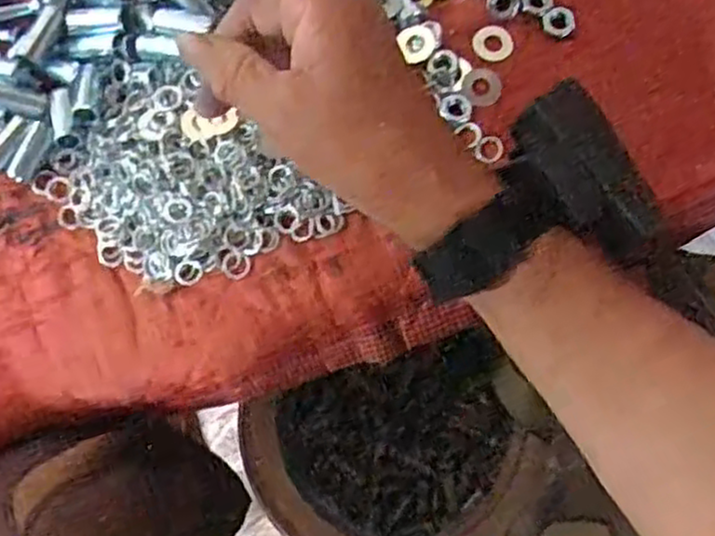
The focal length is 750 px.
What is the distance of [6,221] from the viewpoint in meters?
0.405

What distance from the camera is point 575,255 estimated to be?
11.24 inches

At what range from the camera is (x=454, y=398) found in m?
0.733

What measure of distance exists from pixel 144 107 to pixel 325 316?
0.147 meters

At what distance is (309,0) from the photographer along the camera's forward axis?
28.0cm

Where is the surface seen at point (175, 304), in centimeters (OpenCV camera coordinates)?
(-9.5, 1.9, 38.9)

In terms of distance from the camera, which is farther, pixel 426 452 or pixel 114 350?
pixel 426 452

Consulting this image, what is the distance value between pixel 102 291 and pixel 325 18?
197 mm

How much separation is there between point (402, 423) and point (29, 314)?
1.340 ft

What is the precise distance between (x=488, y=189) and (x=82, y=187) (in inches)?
9.18

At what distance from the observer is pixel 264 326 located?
38.9 centimetres

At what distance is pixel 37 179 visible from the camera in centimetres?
40.8

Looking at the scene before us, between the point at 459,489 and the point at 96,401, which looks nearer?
the point at 96,401

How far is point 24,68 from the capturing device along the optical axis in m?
0.409

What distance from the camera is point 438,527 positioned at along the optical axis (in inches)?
27.20

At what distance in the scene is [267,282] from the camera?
0.390 meters

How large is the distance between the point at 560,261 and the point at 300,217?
0.154 m

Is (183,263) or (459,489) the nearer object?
(183,263)

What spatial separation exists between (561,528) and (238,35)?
1.000ft

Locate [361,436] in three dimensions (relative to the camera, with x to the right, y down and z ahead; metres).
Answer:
(0.004, 0.164, 0.727)

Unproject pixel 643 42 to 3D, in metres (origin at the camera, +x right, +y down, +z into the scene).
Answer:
(0.154, -0.122, 0.404)
